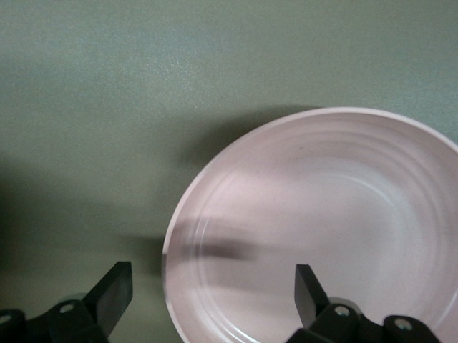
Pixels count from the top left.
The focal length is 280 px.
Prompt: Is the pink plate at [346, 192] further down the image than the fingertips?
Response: no

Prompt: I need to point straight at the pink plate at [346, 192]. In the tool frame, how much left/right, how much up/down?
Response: 84 millimetres right; 49 millimetres up

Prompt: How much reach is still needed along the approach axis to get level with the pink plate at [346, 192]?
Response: 17 millimetres

